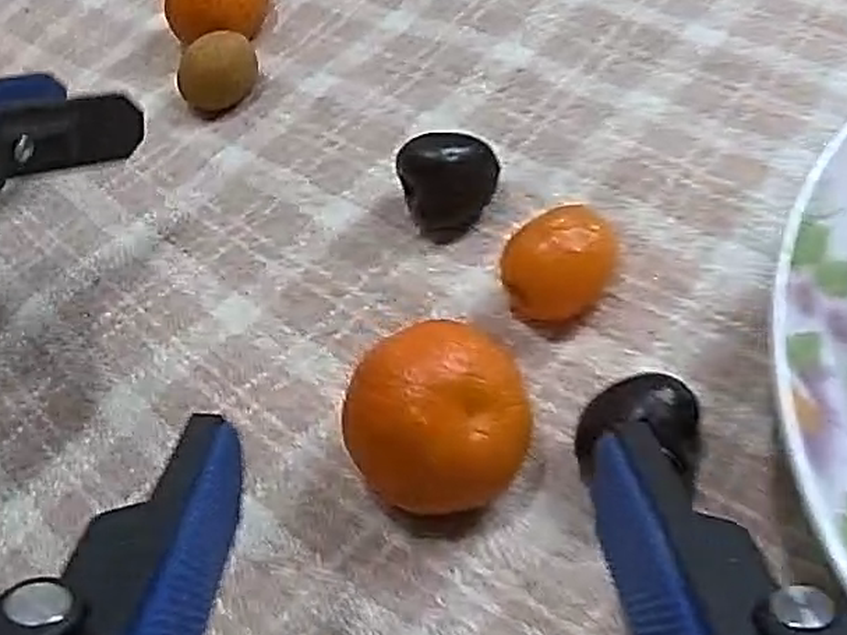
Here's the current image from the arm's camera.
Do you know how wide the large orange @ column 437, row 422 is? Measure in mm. 36 mm.
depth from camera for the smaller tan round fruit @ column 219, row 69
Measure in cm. 27.2 cm.
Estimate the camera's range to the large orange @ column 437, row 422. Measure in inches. 6.1 in.
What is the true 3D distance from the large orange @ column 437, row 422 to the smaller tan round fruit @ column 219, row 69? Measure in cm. 16.1 cm.
